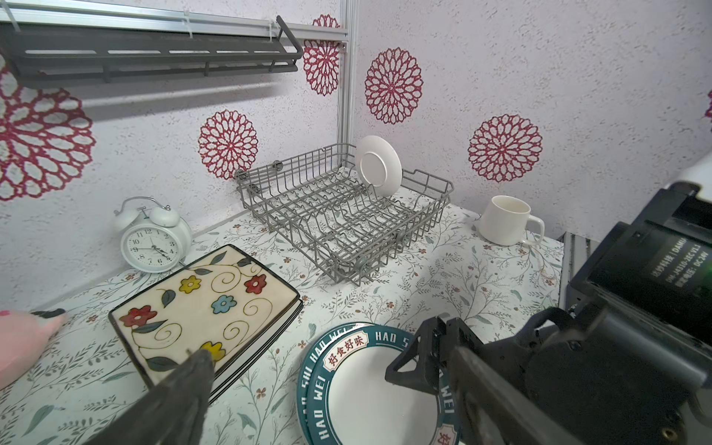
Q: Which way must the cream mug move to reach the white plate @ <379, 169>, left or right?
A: left
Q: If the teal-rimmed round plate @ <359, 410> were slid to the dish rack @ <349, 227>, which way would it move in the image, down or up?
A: up
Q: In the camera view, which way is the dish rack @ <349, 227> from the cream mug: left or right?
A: left
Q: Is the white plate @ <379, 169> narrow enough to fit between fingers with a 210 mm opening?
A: yes
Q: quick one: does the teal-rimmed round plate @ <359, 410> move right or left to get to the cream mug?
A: right
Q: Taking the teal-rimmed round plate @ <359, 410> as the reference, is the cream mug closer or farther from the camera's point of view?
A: farther
